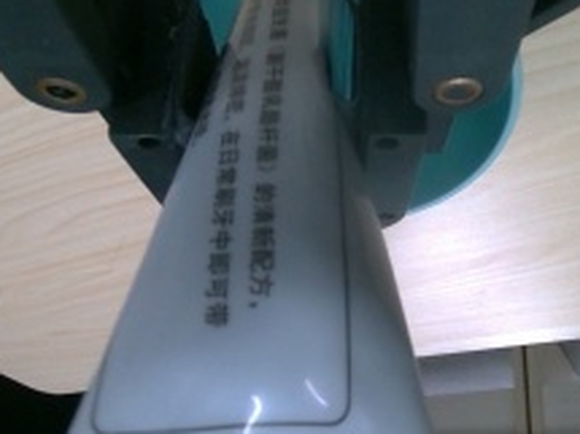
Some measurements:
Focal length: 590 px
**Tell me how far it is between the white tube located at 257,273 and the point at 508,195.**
It's about 25 cm.

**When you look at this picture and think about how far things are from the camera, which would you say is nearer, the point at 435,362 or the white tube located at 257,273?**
The nearer one is the white tube located at 257,273.

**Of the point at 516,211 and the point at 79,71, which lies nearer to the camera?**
The point at 79,71, by the look of it.

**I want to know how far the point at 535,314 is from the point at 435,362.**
Roughly 137 cm in a straight line.

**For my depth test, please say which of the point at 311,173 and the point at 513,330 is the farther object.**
My answer is the point at 513,330.

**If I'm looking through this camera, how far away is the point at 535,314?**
Depth: 37 cm.

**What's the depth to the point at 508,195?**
Approximately 29 cm.

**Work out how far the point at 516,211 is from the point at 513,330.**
The distance is about 13 cm.

